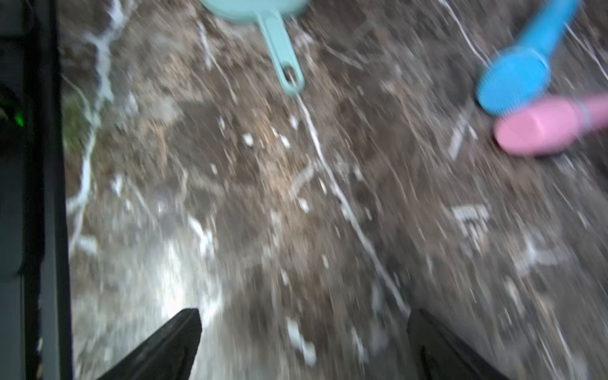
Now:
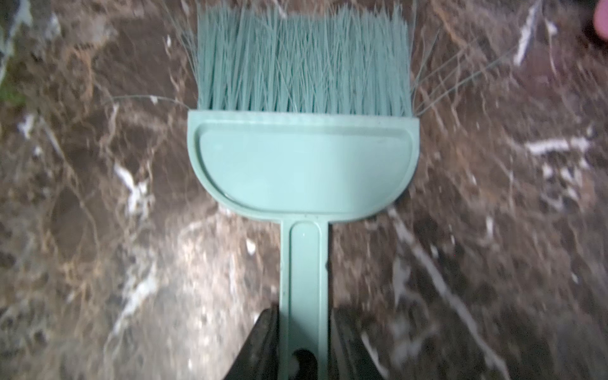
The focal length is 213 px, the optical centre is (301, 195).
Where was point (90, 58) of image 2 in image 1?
[163, 134]
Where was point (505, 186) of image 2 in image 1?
[440, 238]
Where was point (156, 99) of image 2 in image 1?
[215, 169]
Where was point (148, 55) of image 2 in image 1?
[208, 133]
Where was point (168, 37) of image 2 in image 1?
[222, 120]
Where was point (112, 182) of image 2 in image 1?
[187, 232]
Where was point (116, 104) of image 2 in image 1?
[186, 172]
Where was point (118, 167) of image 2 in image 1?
[190, 220]
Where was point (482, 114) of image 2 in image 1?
[429, 189]
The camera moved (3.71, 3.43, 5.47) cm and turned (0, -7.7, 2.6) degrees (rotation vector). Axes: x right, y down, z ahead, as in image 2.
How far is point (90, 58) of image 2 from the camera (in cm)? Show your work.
In image 1: (163, 134)
Lens distortion: small, but non-square pixels can throw off triangulation
Depth ≈ 12.5 cm
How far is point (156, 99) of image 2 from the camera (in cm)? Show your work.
In image 1: (215, 169)
Lens distortion: small
With the camera's turn undone = (215, 169) rotated by (0, 7.7, -2.6) degrees = (246, 173)
Parallax in x = 246 - 156 = 90 px
Pixels from centre = 246 - 301 = -55 px
Depth = (focal length · move right - pixels from centre · move ahead) / parallax = (213 · 3.71 - (-55) · 5.47) / 90 = (790.23 - (-300.85)) / 90 = 1091.08 / 90 = 12.1 cm
